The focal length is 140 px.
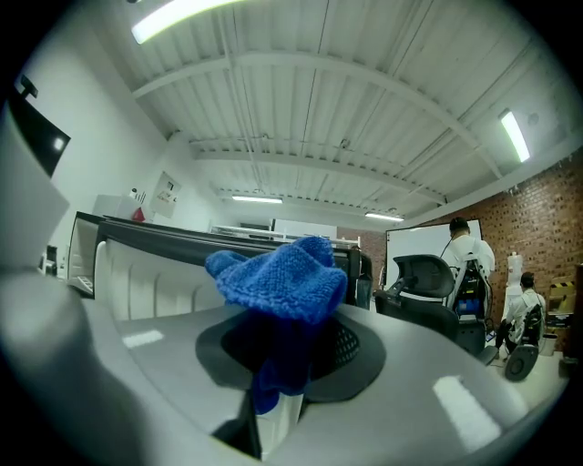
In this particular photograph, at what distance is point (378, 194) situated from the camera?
282.2 centimetres

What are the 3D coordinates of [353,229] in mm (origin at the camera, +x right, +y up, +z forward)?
(1746, 9, 3811)

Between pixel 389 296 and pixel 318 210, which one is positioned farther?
pixel 318 210

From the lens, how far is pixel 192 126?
153.9cm

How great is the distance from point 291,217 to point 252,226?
1353 millimetres

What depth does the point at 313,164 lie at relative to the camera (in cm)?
216.1

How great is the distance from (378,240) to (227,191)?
4.594m

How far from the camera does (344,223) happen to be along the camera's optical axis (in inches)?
149.32

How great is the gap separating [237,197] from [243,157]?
1.113m

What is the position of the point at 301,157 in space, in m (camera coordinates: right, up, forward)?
(0.123, 1.238, 2.164)

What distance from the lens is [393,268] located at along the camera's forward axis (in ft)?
4.786

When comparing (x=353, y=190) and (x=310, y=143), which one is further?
(x=353, y=190)

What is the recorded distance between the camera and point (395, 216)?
323.9cm

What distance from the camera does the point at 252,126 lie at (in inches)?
64.59

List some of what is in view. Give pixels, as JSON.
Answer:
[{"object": "blue knitted cloth", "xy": [283, 274]}]

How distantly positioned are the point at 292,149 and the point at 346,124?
0.918 m

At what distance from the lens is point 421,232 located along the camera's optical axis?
130.1cm

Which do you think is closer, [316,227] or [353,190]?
[353,190]
